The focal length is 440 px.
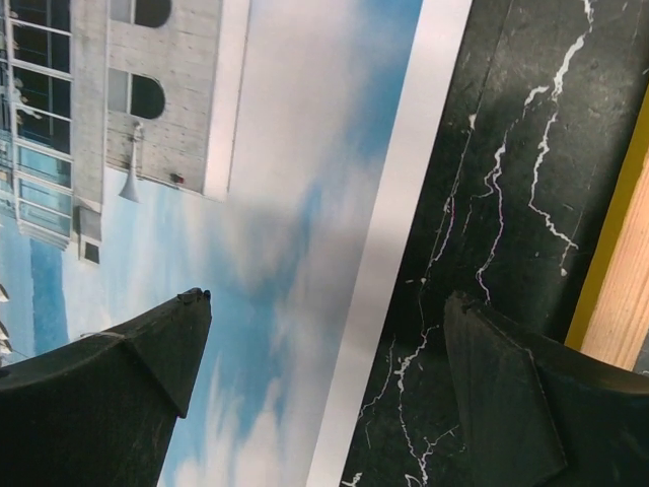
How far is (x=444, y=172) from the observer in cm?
15.0

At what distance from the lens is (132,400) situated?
0.316ft

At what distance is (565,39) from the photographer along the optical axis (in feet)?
0.416

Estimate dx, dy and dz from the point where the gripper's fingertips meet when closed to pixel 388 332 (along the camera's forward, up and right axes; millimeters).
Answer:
(24, -16, 26)

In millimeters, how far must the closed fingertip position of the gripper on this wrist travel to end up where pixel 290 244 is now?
34

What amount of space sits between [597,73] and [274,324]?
147 millimetres

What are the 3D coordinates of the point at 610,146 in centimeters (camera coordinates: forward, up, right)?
(12.9, 3.0, 8.7)

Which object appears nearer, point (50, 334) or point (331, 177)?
point (331, 177)

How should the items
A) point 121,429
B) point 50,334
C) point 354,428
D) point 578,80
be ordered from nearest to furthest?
point 121,429 → point 578,80 → point 354,428 → point 50,334

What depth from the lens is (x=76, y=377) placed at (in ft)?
0.253

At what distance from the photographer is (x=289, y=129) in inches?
6.42

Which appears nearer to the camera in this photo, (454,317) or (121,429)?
(121,429)

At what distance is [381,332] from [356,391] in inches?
1.13

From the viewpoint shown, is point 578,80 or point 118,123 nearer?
point 578,80

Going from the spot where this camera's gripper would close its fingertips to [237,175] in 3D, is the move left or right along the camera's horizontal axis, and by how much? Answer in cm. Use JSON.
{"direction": "left", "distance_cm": 3.4}

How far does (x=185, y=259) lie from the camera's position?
0.649 ft

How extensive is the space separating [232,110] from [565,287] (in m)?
0.136

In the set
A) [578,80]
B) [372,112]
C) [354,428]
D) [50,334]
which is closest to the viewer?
[578,80]

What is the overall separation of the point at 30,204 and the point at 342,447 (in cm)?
19.4

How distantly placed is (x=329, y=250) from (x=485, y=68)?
83 mm

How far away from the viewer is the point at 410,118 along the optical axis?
5.72 inches

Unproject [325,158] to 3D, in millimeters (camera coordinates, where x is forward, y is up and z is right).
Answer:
(161, 31, 0)

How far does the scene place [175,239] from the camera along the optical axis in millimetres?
197

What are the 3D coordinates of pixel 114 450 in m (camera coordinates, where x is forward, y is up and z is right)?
(0.088, -0.041, -0.042)

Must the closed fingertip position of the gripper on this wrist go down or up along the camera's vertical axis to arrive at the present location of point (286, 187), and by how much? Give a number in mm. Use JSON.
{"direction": "up", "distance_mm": 41}

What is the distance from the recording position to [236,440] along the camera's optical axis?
0.701 feet

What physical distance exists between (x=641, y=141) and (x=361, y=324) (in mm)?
111
